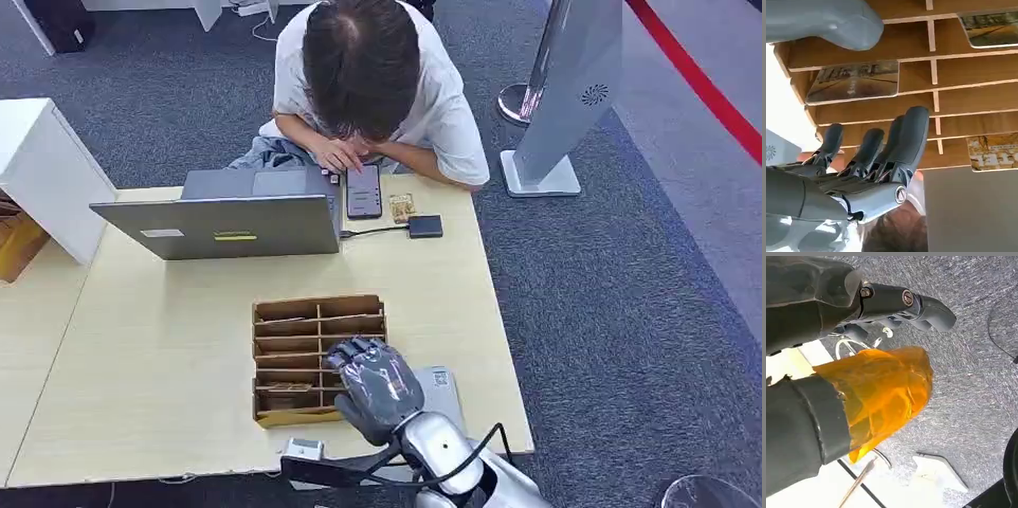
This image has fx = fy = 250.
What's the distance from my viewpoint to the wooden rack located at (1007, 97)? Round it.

approximately 19 cm

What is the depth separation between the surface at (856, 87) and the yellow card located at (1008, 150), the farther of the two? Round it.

approximately 4 cm

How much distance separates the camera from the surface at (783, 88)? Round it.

approximately 35 cm

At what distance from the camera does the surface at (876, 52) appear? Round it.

approximately 16 cm

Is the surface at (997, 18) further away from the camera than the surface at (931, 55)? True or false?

false

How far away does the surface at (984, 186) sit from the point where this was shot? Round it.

approximately 34 cm

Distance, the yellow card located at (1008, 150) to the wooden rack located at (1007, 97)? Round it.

approximately 4 cm

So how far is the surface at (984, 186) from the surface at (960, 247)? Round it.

approximately 9 cm

